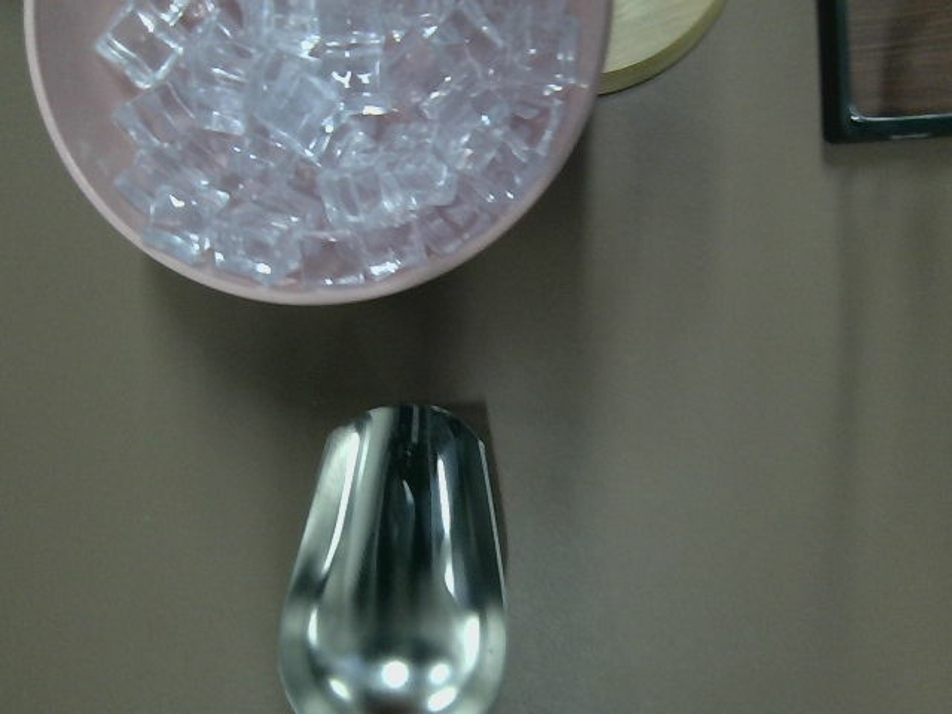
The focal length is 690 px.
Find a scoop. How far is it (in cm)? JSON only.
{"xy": [394, 610], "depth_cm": 28.6}
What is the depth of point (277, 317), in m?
0.321
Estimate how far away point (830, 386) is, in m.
0.308
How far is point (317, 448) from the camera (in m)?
0.320
